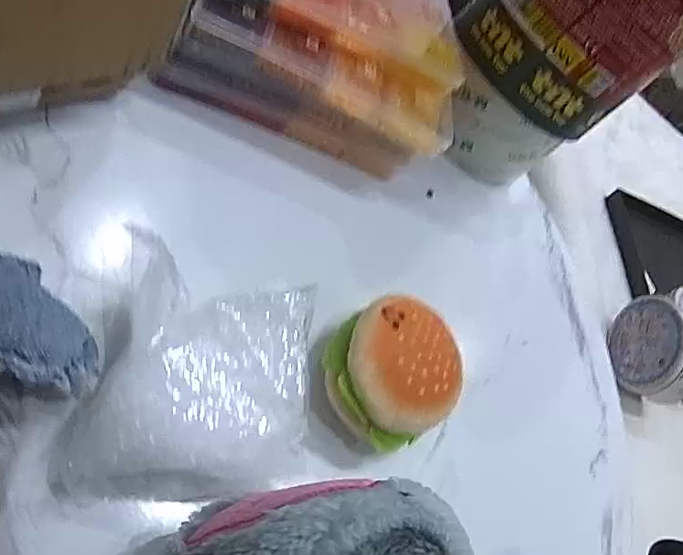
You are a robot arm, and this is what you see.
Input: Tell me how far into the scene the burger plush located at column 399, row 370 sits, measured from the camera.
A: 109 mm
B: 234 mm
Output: B
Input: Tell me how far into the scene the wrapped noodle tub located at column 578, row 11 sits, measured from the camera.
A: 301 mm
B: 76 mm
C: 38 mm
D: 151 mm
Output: A
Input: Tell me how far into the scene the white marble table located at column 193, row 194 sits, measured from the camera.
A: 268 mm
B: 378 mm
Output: A
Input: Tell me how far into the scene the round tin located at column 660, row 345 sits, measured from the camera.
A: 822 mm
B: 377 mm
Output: A
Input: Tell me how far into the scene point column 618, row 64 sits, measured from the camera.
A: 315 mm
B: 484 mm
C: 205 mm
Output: A
